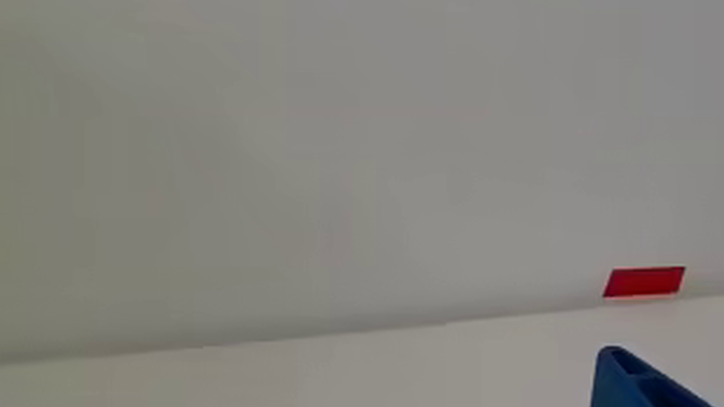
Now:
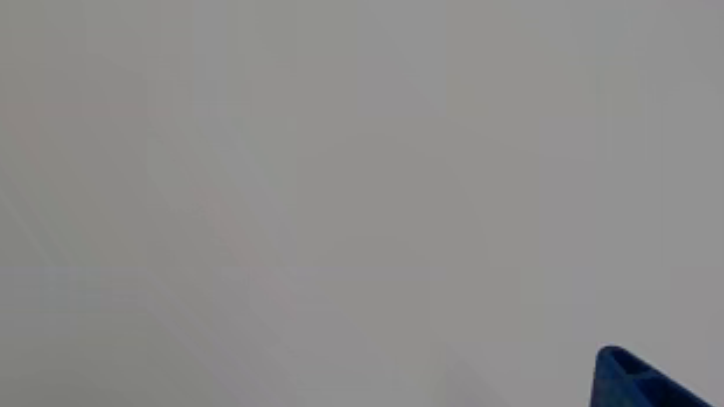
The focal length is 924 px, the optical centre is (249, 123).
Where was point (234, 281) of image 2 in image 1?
out of view
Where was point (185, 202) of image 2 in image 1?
out of view
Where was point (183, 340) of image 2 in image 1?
out of view
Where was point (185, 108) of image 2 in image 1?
out of view
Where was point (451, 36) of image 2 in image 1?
out of view
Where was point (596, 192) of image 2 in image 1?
out of view
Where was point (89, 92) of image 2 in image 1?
out of view
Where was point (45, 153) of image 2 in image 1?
out of view
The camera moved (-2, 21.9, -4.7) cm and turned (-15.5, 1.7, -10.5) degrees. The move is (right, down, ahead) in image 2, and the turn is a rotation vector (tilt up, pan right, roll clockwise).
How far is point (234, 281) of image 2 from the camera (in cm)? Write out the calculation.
In image 1: out of view, so can't triangulate
Estimated depth ≈ 23.7 cm
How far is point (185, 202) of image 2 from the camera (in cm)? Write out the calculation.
In image 1: out of view, so can't triangulate
Estimated depth ≈ 25.5 cm
